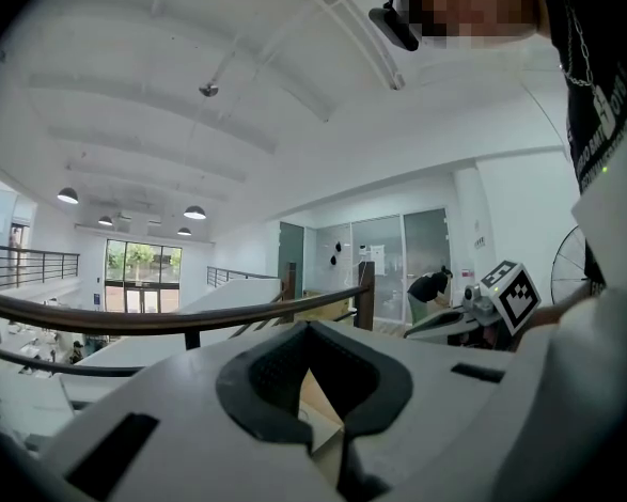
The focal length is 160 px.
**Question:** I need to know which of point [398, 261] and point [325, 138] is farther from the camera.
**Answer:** Point [398, 261].

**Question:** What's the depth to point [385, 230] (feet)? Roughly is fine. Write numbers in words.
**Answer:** Twelve feet.

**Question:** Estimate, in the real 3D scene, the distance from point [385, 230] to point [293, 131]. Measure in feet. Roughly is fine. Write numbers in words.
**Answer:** Ten feet.

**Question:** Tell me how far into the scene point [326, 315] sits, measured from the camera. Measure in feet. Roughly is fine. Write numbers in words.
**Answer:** Thirteen feet.

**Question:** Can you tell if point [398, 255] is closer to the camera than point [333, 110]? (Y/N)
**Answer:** N.

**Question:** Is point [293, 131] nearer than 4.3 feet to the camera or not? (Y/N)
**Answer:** N.

